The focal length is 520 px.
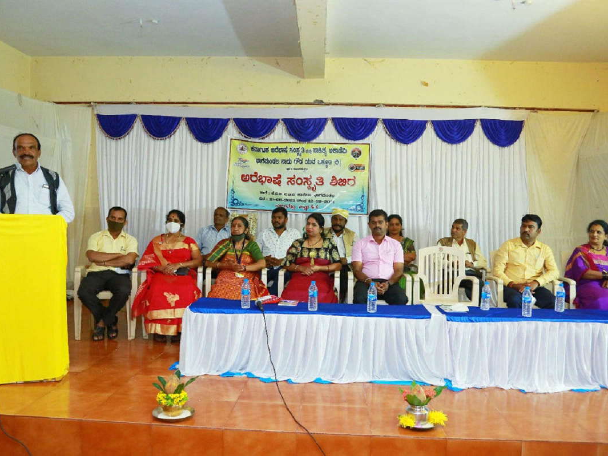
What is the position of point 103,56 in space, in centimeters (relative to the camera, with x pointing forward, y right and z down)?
(686, -267, -228)

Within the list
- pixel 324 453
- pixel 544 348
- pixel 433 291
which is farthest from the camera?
pixel 433 291

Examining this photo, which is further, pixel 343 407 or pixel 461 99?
pixel 461 99

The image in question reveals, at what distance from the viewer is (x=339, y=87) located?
265 inches

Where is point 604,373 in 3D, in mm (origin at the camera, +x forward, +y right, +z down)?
(3604, 2101, 1017)

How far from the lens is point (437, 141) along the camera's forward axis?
6.68 m

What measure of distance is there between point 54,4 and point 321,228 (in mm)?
3535

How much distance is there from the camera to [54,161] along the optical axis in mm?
6487

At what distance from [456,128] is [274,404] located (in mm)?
4695

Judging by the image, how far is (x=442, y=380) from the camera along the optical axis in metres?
3.61

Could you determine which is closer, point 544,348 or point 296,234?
point 544,348

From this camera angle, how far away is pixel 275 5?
16.9 feet

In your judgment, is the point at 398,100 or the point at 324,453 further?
the point at 398,100

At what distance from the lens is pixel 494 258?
206 inches

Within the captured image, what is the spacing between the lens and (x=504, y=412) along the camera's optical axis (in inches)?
123

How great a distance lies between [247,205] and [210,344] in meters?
3.16

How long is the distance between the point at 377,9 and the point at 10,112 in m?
4.19

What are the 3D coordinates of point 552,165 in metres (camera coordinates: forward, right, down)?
(6.67, 3.22, -0.81)

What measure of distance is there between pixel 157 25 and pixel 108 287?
295 cm

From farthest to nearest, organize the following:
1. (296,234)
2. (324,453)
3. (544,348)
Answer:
(296,234) > (544,348) > (324,453)

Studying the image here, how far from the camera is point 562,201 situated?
665 cm

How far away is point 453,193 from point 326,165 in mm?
1674

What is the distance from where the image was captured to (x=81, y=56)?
686 cm
